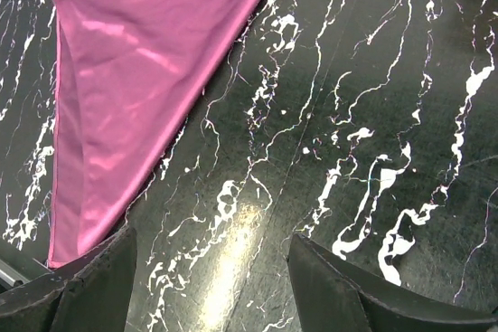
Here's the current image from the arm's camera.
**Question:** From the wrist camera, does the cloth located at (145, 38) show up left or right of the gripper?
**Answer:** Left, that's it.

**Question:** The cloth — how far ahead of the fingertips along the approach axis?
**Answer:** Something like 37.3 centimeters.

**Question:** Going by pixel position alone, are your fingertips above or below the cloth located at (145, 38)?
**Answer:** The fingertips appear below the cloth located at (145, 38) in the frame.

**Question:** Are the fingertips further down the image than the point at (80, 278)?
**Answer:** No.

